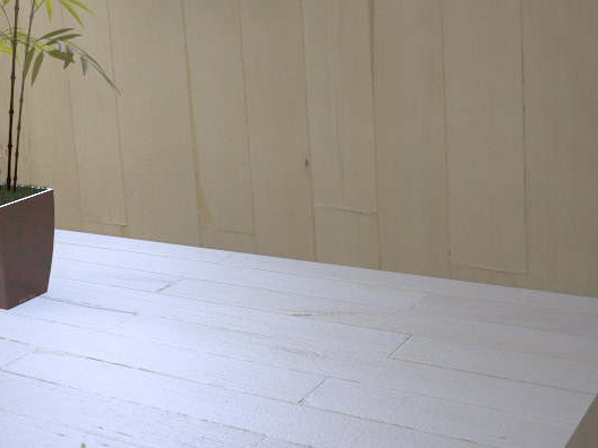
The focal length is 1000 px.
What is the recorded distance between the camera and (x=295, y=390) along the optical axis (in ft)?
6.34

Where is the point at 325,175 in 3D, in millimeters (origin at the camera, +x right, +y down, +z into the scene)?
(67, -124, 2598)

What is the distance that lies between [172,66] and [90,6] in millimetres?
332

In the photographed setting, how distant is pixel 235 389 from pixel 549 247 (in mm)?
851

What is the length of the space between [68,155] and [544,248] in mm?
1433

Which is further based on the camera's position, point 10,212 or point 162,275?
point 162,275

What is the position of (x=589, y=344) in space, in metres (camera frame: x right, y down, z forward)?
(0.57, 0.23, 2.10)

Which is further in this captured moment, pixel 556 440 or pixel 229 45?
pixel 229 45

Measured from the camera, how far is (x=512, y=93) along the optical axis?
7.58 feet

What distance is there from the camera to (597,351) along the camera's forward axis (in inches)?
81.2

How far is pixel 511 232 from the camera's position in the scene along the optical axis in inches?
94.6

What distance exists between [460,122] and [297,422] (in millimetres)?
906

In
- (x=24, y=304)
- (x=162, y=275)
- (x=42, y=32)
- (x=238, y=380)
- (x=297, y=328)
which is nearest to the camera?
(x=238, y=380)

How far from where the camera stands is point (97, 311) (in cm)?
238

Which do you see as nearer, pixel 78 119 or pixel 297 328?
pixel 297 328

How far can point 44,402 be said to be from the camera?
1916 millimetres

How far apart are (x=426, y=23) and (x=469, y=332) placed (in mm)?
717

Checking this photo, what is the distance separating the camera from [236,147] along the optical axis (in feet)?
8.89

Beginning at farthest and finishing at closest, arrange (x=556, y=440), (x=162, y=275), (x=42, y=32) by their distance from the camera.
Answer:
(x=42, y=32), (x=162, y=275), (x=556, y=440)

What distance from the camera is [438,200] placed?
8.09 feet

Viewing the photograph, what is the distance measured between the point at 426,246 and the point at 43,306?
0.95m

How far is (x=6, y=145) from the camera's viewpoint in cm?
313

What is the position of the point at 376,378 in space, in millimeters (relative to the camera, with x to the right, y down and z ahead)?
(144, 291, 1974)
